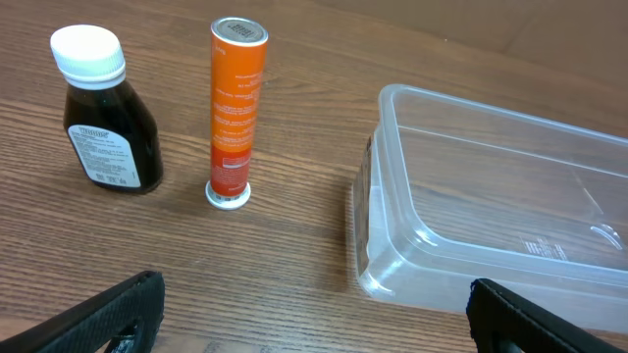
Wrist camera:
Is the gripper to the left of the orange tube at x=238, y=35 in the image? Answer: no
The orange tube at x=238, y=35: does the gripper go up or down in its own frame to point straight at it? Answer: up
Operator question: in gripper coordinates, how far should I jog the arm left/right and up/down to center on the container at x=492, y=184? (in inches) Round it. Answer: right 7 inches / down 3 inches
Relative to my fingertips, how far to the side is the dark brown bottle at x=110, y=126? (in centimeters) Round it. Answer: left 12 centimeters
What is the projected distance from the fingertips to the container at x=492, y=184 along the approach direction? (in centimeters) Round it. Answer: 20 centimeters
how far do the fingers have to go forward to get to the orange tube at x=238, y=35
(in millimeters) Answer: 94 millimeters
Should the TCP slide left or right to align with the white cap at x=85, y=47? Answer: left
